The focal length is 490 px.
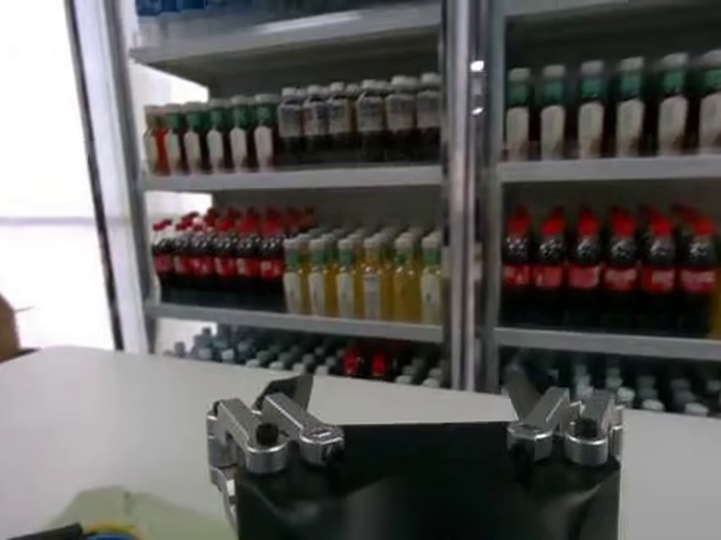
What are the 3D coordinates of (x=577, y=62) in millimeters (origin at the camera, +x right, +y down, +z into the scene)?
(546, -521, 1181)

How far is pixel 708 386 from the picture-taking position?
100.5cm

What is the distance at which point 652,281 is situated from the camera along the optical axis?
92.7 cm

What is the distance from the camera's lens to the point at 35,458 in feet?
1.820

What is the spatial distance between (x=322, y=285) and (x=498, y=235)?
17.52 inches

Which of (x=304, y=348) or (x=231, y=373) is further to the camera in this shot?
(x=304, y=348)

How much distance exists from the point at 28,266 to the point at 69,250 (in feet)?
1.030

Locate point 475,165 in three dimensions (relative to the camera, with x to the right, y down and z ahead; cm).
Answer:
(22.9, -20.8, 95.3)

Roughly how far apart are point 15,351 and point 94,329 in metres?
0.459

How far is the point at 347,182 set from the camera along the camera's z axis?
1154 millimetres

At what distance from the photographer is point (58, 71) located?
7.616 feet

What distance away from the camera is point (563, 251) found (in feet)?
3.293

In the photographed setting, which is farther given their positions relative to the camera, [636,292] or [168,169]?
[168,169]

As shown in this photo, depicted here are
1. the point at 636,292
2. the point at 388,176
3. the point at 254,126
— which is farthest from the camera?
the point at 254,126

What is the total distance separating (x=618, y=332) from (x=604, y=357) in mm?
205

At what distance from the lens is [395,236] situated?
4.045 ft

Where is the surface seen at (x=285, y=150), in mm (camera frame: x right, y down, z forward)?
(-185, -301, 1248)

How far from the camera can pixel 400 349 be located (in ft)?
4.287

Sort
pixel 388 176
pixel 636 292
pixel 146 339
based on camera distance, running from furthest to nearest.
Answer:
pixel 146 339 > pixel 388 176 > pixel 636 292

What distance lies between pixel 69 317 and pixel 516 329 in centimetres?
240.8

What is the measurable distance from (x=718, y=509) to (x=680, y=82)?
2.698 ft

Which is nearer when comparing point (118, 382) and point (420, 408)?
point (420, 408)

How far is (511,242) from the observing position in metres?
1.028
